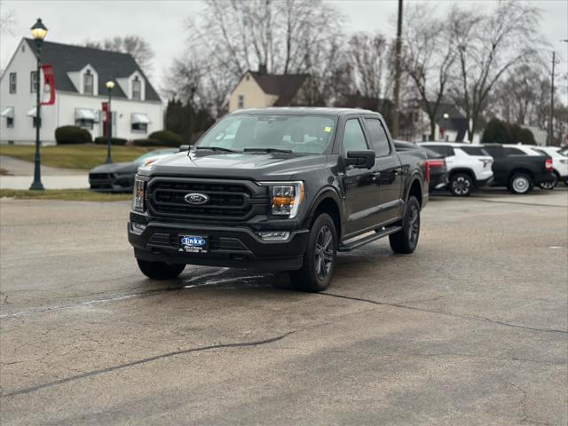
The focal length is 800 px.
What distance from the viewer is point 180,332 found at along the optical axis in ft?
21.3

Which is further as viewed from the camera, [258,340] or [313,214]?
[313,214]

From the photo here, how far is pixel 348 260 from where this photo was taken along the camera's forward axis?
35.1ft

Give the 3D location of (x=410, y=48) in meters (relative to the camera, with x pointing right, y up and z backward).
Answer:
(8.72, 11.36, -55.44)

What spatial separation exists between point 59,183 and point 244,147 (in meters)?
22.4

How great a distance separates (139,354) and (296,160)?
3032 mm

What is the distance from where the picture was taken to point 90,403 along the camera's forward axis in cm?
477

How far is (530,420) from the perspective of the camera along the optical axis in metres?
4.61

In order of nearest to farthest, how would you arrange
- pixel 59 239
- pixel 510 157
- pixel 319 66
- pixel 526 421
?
pixel 526 421, pixel 59 239, pixel 510 157, pixel 319 66

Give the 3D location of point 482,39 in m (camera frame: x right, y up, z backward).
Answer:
(14.29, 12.50, -57.91)

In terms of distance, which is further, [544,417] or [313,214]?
[313,214]

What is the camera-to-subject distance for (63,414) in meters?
4.57

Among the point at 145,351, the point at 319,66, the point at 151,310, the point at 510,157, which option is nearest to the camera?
the point at 145,351

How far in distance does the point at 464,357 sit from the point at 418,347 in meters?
0.39

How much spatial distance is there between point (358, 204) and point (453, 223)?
7.33 m

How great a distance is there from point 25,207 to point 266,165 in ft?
39.4

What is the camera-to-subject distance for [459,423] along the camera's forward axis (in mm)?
4523

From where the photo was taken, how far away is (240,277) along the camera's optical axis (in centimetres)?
905

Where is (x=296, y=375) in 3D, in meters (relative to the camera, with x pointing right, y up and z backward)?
(0.09, -1.09, -5.37)

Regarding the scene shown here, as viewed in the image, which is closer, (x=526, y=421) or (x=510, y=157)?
(x=526, y=421)

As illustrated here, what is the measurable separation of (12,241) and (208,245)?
18.5 feet

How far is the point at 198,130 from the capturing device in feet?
251

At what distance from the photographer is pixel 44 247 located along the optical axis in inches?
455
